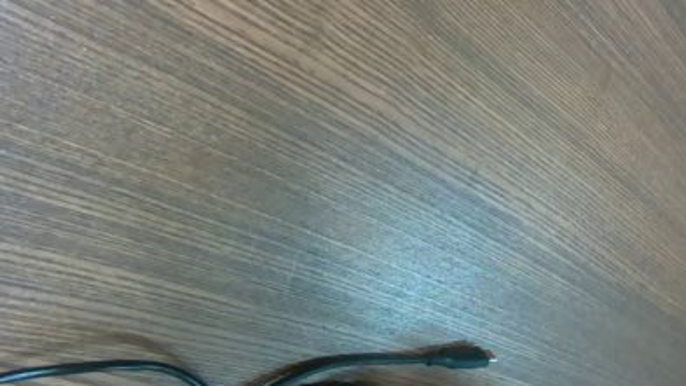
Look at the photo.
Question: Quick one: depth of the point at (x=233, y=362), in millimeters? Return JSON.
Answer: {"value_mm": 219}

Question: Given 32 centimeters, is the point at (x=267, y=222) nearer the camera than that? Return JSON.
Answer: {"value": true}

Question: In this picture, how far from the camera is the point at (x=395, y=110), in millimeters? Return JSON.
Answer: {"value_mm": 241}

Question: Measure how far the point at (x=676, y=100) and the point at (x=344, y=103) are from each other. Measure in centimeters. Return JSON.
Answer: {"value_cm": 24.7}

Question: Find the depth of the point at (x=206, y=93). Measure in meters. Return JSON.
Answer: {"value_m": 0.198}

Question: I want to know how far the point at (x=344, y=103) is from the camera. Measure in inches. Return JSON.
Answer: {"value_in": 8.9}

